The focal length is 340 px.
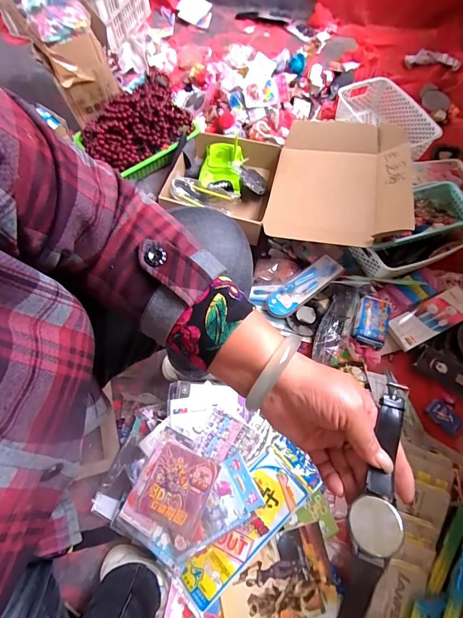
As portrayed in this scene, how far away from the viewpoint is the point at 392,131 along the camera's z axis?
2.980ft

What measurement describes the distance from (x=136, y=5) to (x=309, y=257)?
139.7 centimetres

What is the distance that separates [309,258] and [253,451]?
18.91 inches

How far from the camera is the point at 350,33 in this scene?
4.449 feet

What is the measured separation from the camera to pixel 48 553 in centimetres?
34.2

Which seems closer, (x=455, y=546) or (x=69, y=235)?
(x=69, y=235)

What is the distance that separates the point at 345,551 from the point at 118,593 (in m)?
0.408

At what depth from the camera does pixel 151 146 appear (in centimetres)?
99.4

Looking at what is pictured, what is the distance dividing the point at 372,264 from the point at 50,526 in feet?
2.562

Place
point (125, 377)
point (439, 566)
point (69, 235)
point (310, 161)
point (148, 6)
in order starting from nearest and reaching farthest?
point (69, 235)
point (439, 566)
point (125, 377)
point (310, 161)
point (148, 6)

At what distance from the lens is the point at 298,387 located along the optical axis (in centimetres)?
25.9

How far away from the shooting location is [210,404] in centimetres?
66.6

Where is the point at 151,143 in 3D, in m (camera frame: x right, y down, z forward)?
(-0.237, -0.487, 0.990)

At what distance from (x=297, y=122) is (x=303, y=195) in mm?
322

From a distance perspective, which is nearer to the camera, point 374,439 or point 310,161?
point 374,439

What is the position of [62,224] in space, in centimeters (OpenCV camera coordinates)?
(-12.4, -6.2, 24.6)

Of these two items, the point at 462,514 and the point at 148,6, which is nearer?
the point at 462,514

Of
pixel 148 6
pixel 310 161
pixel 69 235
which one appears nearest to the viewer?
pixel 69 235

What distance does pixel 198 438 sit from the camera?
0.642 meters

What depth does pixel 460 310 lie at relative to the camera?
2.538 ft

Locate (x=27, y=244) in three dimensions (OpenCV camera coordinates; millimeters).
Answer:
(-144, -45, 238)

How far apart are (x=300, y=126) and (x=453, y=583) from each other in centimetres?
112.2

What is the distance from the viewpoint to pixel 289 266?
2.808 feet
